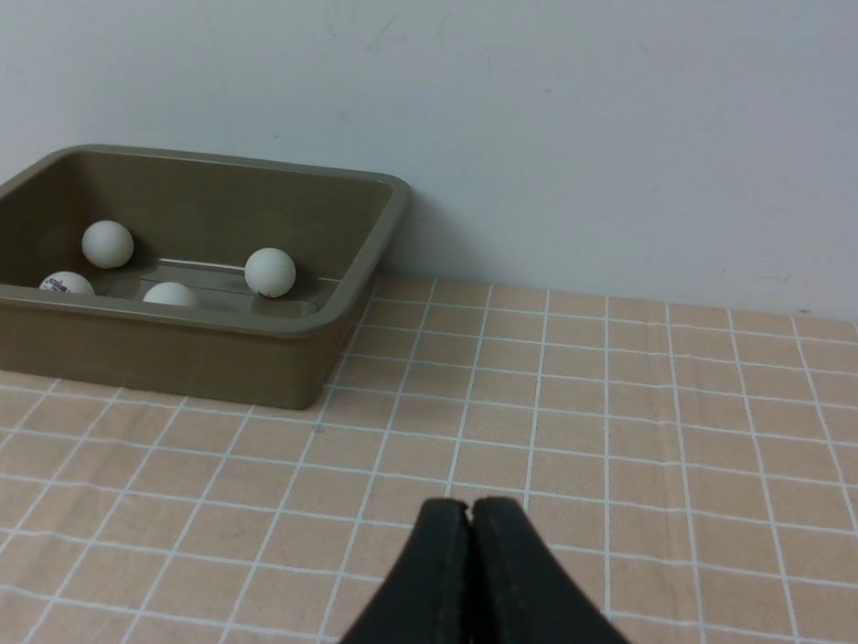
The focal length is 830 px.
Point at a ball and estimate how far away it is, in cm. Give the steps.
Location: (109, 243)
Edge pixels: (107, 220), (107, 268)
Span in pixels = 268 - 220 = 48 px
Real span ~ 3.9 cm
Depth = focal length * real span / span in pixels = 830 * 3.9 / 48 = 67.4 cm
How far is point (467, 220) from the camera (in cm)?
67.7
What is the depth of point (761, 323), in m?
0.659
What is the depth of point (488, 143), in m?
0.634
